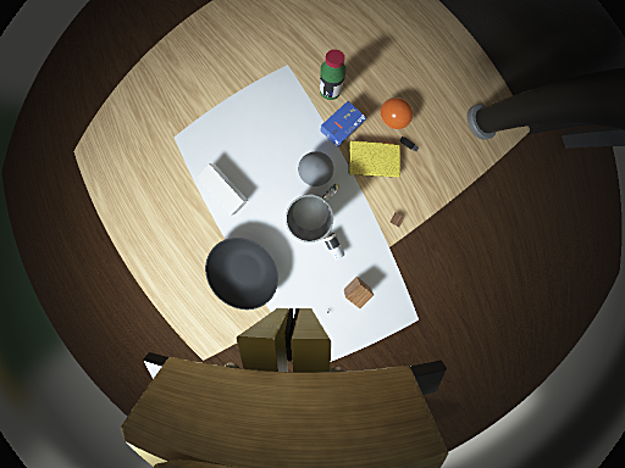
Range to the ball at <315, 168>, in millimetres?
386 mm.

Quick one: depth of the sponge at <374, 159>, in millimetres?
421 mm.

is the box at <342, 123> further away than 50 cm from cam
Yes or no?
No.

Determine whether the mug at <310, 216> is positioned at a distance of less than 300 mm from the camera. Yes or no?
No.

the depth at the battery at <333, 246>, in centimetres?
45.4 cm.

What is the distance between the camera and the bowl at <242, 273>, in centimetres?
49.2 cm.

